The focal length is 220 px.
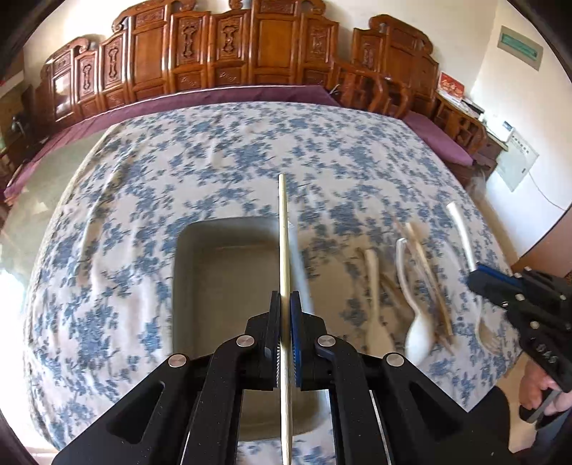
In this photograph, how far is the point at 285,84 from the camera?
3.278 ft

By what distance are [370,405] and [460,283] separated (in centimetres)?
35.2

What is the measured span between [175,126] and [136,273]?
1.272 ft

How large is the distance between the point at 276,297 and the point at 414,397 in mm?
83

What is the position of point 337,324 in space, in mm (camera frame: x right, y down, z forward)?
(57, 90, 228)

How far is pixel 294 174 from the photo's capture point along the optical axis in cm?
36.0

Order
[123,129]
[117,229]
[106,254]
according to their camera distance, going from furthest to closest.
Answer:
[123,129] > [117,229] > [106,254]

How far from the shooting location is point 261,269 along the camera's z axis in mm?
252

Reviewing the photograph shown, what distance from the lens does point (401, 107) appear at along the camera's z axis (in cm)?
66.9

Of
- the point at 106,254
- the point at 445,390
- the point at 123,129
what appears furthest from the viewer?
the point at 123,129

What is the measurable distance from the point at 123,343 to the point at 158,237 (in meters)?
0.148

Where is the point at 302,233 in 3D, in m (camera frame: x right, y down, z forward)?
(0.023, -0.013, 0.292)

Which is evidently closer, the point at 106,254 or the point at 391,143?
the point at 106,254

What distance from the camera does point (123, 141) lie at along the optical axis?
0.388 m

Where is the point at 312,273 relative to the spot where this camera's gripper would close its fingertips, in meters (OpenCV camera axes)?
(0.033, 0.002, 0.130)

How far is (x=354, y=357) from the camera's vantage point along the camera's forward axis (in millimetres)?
69

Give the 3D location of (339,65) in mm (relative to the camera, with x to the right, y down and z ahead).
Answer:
(280, -926, 840)

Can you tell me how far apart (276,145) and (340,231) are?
229mm

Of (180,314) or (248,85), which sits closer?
(180,314)

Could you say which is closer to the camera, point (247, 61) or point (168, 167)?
point (168, 167)

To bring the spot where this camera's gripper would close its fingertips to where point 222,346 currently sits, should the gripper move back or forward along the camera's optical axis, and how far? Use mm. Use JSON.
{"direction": "back", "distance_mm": 56}

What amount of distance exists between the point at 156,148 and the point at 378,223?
0.456 metres

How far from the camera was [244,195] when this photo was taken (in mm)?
320

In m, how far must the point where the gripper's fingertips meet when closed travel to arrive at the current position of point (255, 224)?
0.124

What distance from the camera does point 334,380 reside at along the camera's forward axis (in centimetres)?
6.2

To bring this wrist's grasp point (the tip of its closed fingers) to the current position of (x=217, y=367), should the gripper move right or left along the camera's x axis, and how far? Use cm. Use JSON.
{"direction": "left", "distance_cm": 2.3}

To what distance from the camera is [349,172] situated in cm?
38.3
